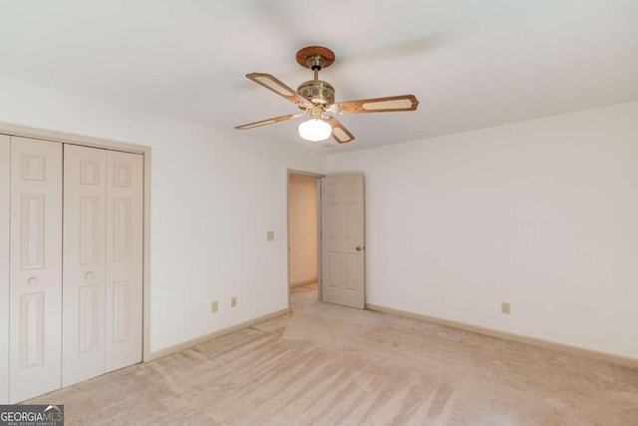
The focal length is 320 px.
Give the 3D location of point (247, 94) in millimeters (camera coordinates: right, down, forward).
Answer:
(-573, -953, 2559)

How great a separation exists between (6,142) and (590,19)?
146 inches

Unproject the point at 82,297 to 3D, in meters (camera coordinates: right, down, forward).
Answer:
(-1.95, 0.70, 2.62)

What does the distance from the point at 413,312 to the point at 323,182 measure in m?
2.31

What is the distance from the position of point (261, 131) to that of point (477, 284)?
3067mm

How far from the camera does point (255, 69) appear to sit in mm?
2127

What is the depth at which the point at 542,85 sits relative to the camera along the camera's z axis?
243 cm

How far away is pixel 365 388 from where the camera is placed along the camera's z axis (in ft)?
8.16

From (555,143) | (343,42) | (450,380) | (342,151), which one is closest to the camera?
(343,42)

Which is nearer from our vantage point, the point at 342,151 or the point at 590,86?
the point at 590,86

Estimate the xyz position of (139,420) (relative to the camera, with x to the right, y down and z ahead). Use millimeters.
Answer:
(-1192, 1373, 2109)

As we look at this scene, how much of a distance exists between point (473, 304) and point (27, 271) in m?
4.25

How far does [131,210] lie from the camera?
2.91 meters

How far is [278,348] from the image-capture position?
323 centimetres

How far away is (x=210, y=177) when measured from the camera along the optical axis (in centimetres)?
352

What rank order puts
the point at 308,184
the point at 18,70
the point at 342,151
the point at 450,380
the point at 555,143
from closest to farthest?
1. the point at 18,70
2. the point at 450,380
3. the point at 555,143
4. the point at 342,151
5. the point at 308,184

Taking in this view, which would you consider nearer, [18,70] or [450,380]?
[18,70]

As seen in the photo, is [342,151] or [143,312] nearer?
[143,312]

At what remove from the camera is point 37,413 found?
2.25 metres

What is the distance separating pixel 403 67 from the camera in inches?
83.4

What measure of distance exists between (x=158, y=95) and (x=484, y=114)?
2.98 m

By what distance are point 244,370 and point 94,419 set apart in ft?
3.52

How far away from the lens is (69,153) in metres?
2.56
